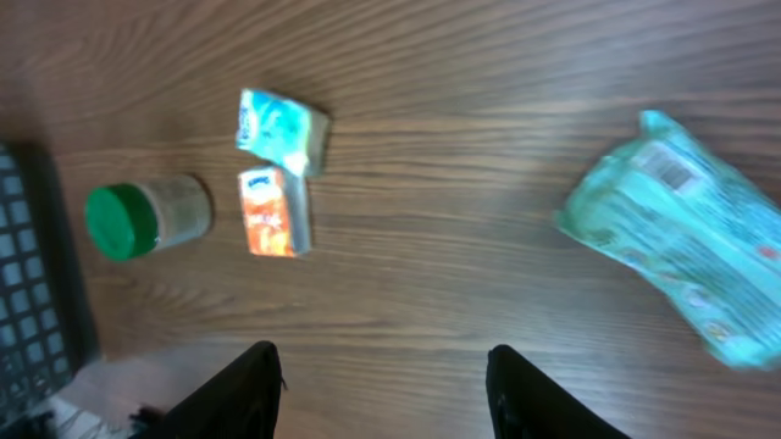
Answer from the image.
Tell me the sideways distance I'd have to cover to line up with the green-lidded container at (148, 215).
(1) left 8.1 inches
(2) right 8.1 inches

(1) left 8.1 inches

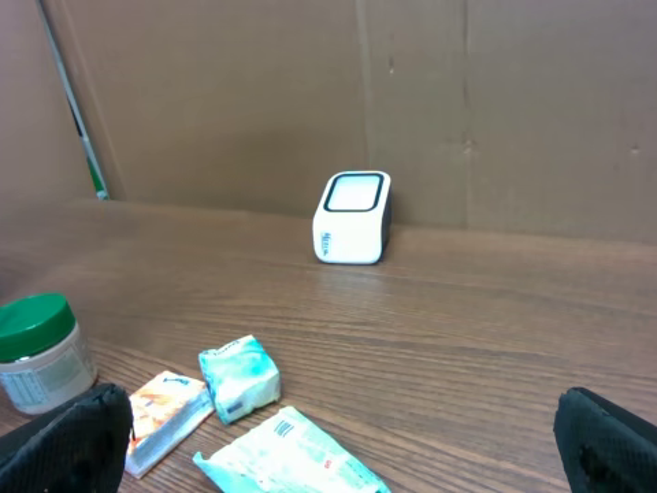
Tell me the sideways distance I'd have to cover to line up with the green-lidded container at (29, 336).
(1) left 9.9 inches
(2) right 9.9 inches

(1) left 9.9 inches

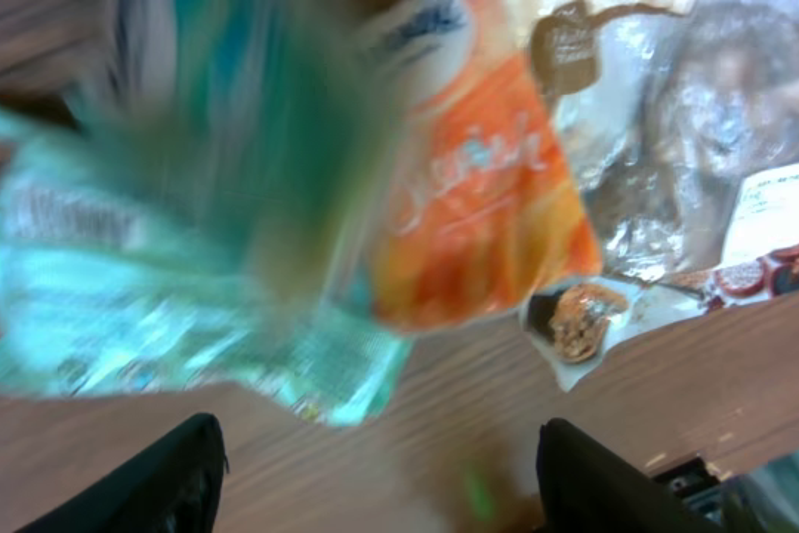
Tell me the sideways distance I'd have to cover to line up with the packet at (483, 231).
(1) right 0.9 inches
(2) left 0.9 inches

(1) right 0.9 inches

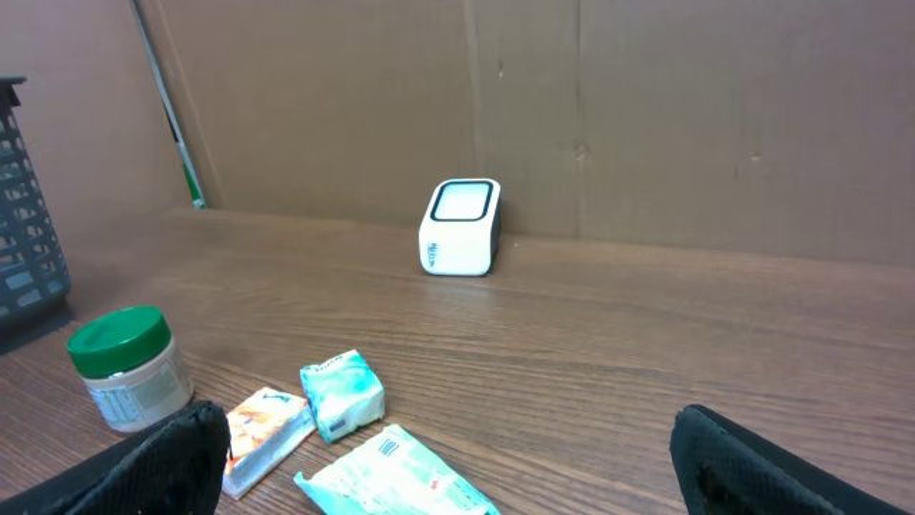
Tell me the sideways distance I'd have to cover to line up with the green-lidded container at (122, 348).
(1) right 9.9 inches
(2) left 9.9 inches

(2) left 9.9 inches

